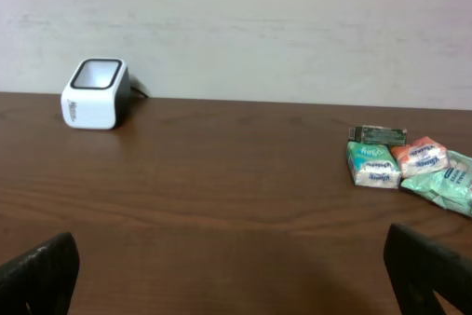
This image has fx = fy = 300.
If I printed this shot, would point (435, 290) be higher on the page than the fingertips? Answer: no
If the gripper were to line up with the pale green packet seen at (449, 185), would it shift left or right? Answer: right
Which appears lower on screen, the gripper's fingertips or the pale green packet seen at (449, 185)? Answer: the gripper's fingertips
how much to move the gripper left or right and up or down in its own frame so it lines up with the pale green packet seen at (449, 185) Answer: right 26.0 centimeters, down 11.5 centimeters
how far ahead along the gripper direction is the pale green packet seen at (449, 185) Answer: about 22.7 centimeters
